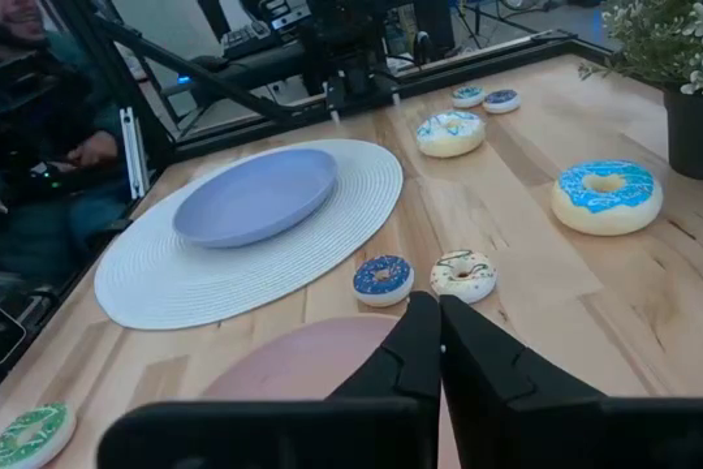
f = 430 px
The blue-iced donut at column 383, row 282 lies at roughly 32.4 centimeters from the camera.
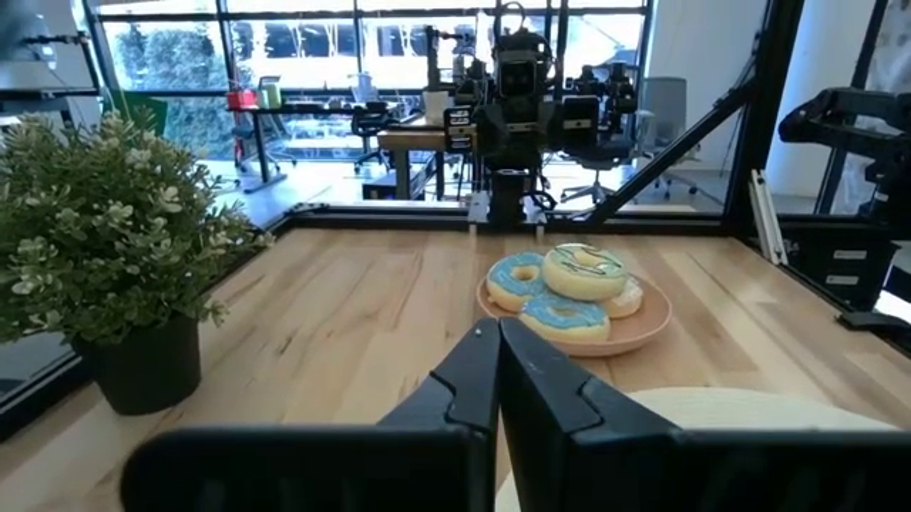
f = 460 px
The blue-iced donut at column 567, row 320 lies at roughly 40.7 centimeters from the camera.
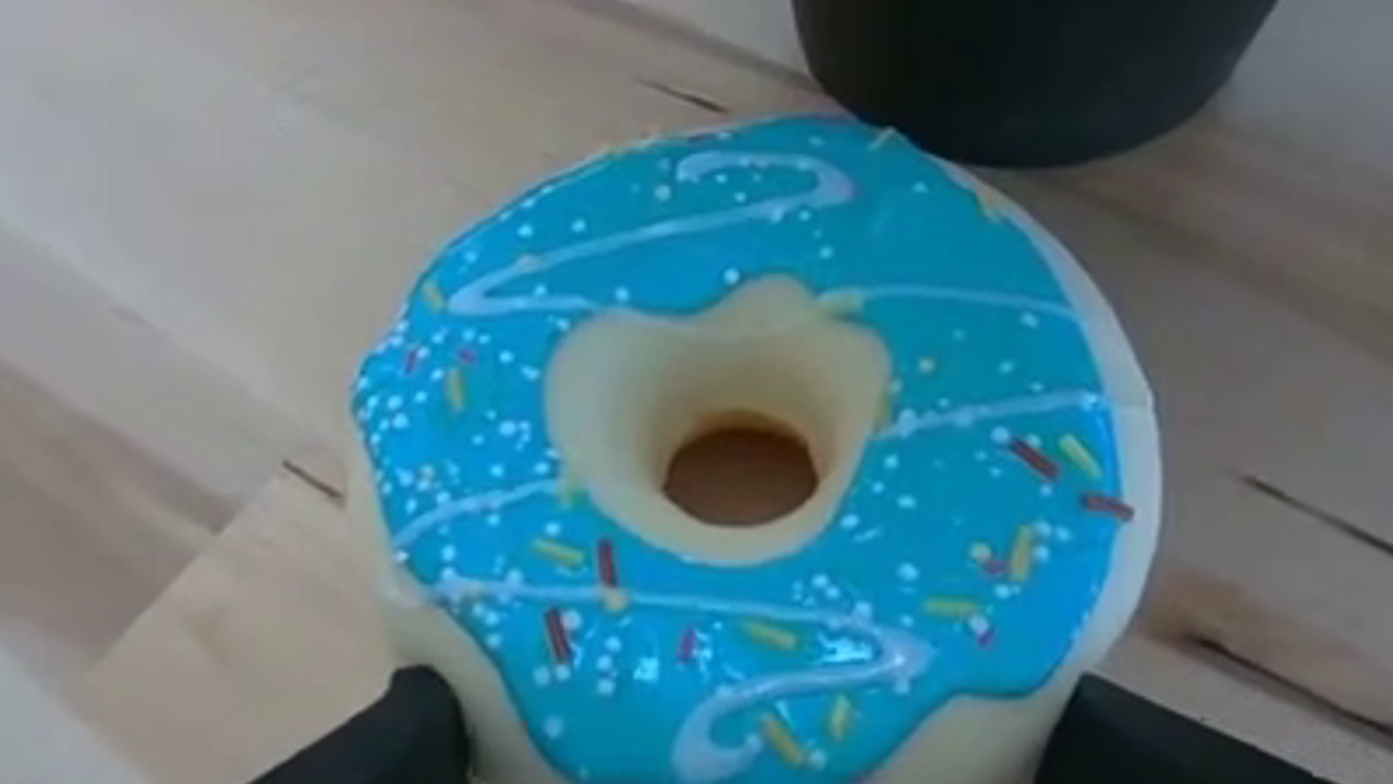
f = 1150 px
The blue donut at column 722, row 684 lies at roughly 9.4 centimeters from the camera.
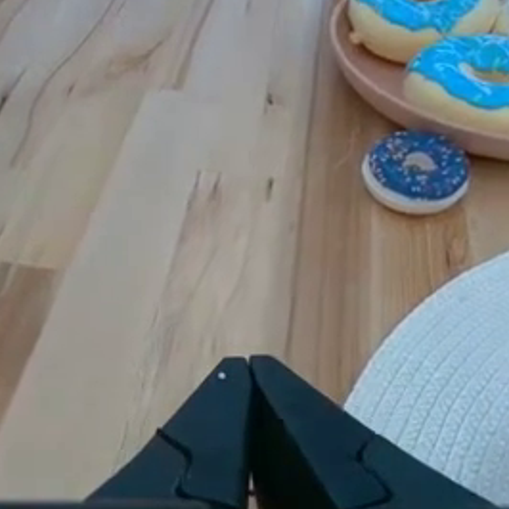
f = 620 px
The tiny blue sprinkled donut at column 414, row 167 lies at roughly 28.7 centimeters from the camera.
